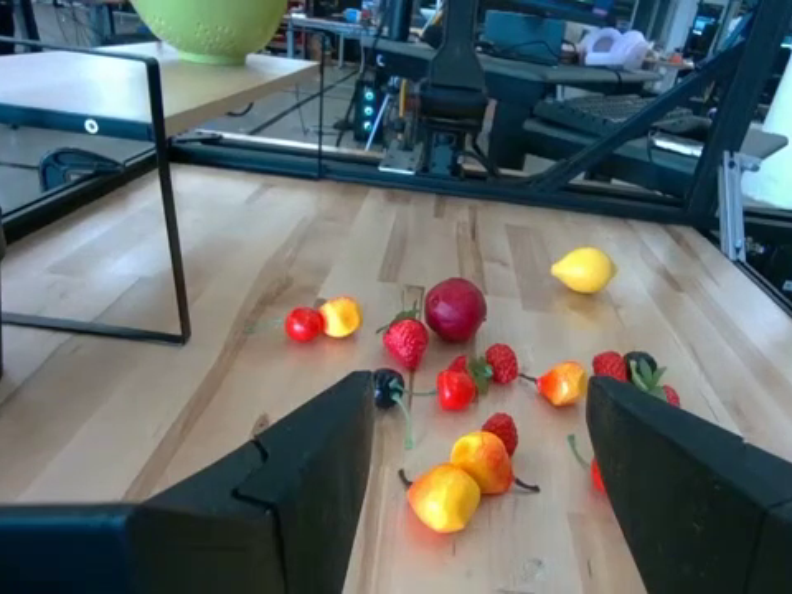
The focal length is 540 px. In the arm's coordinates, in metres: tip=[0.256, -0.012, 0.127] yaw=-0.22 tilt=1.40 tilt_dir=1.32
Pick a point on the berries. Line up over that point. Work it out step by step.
Berries: pixel (502, 429)
Spot straight below the gripper: below the picture
Offset right in the picture ≈ 0.045 m
Offset up in the picture ≈ 0.141 m
Picture right, in the arm's axes = (cos(yaw), sin(yaw)) = (cos(-0.22), sin(-0.22)) = (0.976, -0.218)
Picture up, in the arm's axes = (-sin(yaw), cos(yaw)) = (0.218, 0.976)
Move = offset right * picture right + offset up * picture up = 0.045 * (0.976, -0.218) + 0.141 * (0.218, 0.976) = (0.075, 0.128) m
Target = tip + move = (0.256, -0.012) + (0.075, 0.128) = (0.331, 0.116) m
Length of the move = sqrt(0.075^2 + 0.128^2) = 0.148 m
Lined up before moving (within 0.02 m)? 0.148 >= 0.02, so no
